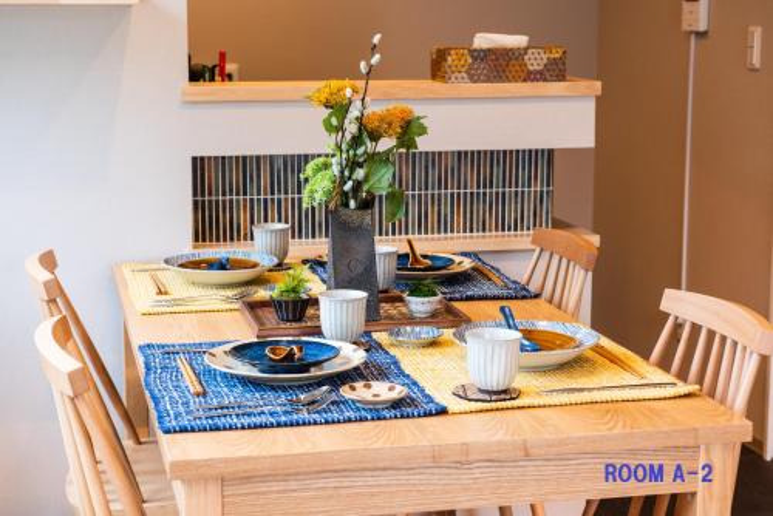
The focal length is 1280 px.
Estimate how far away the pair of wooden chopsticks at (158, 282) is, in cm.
271.6
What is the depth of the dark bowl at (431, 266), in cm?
284.2
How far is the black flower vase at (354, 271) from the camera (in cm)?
238.3
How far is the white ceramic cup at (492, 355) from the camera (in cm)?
187.8
